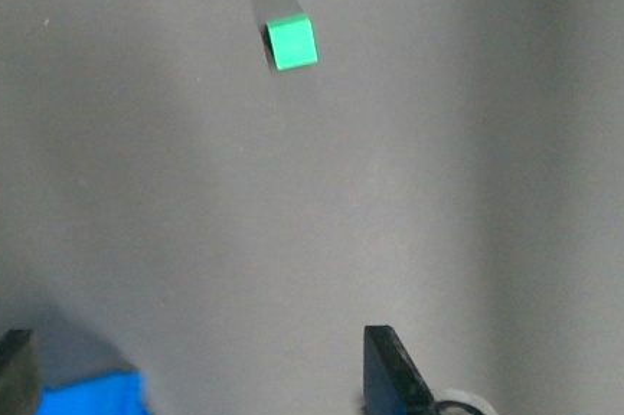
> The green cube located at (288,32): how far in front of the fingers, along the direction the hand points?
approximately 12.5in
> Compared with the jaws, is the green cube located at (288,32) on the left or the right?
right
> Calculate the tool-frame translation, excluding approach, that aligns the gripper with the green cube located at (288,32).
2.1in to the right / 5.4in up
